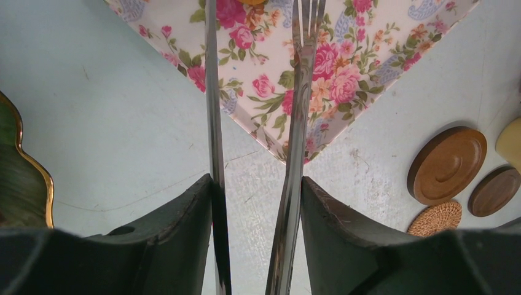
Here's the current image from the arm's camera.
Q: To get to the woven coaster at x=438, y=218, which way along the depth axis does the flowered tray at x=378, y=34 move, closer to the camera or farther from it?
A: farther
Q: The woven coaster at x=438, y=218 right or left of gripper?
A: right
Q: Seen from the camera, does the smooth brown coaster at x=447, y=163 appear farther or closer than the flowered tray at x=378, y=34?
A: farther
Q: Against the woven coaster at x=438, y=218, is the smooth brown coaster at x=447, y=163 down or up in the picture?
A: up
Q: Considering only the image's vertical axis, to reach the flowered tray at x=378, y=34, which way does the woven coaster at x=438, y=218 need to move?
A: up
Q: fingertips to the left of the flowered tray at x=378, y=34?
A: yes
